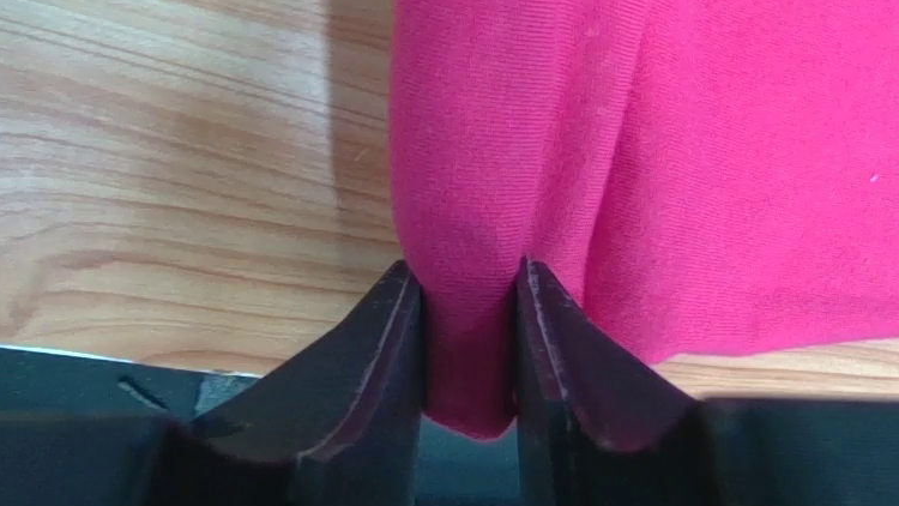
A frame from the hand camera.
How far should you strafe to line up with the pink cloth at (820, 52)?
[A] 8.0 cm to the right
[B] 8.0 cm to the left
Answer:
[A]
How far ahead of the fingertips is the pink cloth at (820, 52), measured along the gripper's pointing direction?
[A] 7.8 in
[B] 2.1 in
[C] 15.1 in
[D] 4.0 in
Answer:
[B]
